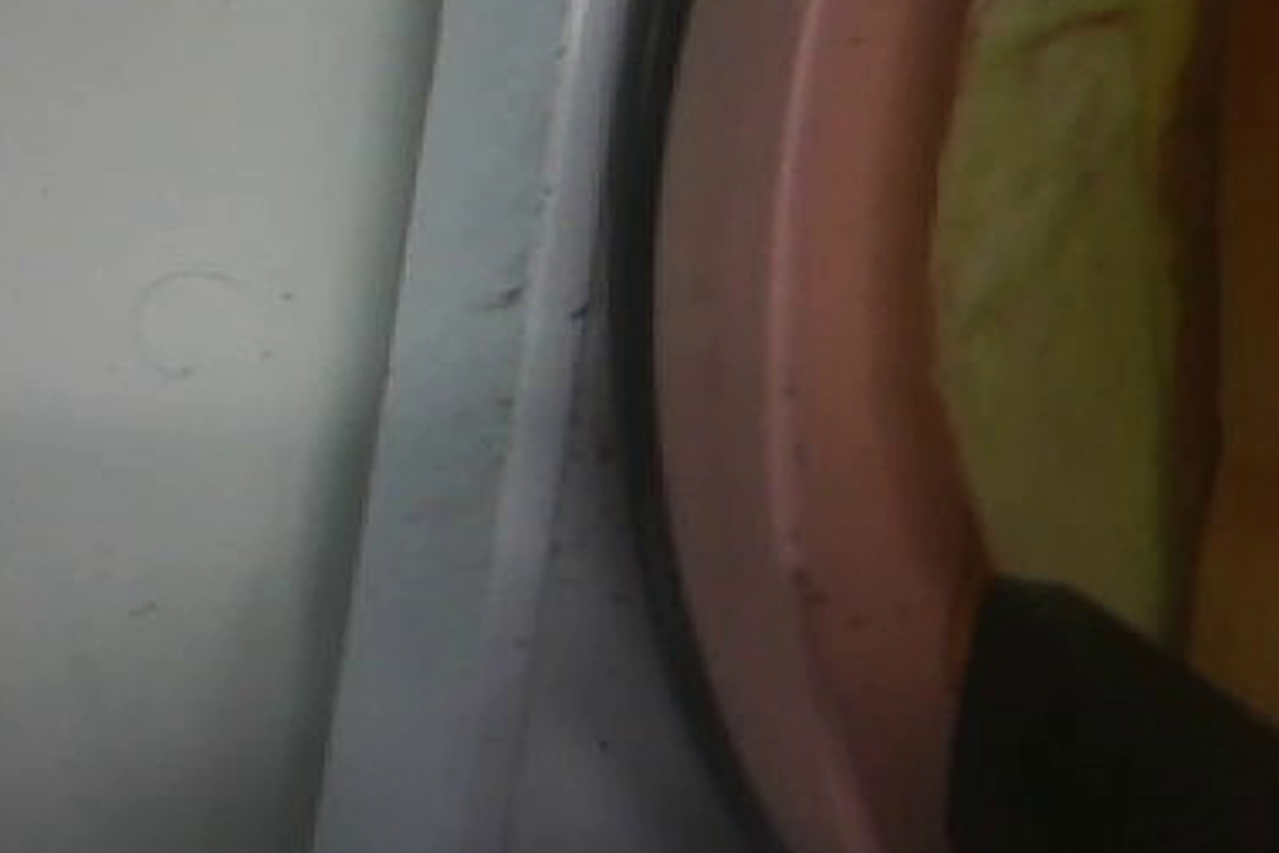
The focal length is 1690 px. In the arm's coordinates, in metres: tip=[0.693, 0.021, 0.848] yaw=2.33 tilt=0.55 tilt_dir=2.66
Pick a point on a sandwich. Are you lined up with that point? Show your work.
Sandwich: pixel (1270, 201)
Spot straight below the gripper: (35, 394)
Offset right in the picture ~ 0.112 m
Offset up in the picture ~ 0.026 m
Picture right, in the arm's axes = (cos(yaw), sin(yaw)) = (cos(2.33), sin(2.33)) = (-0.688, 0.725)
Picture up, in the arm's axes = (-sin(yaw), cos(yaw)) = (-0.725, -0.688)
Move = offset right * picture right + offset up * picture up = 0.112 * (-0.688, 0.725) + 0.026 * (-0.725, -0.688) = (-0.096, 0.063) m
New position = tip + move = (0.693, 0.021) + (-0.096, 0.063) = (0.597, 0.084) m
Length of the move = sqrt((-0.096)**2 + 0.063**2) = 0.115 m
Lined up (within 0.02 m)? 0.115 >= 0.02, so no
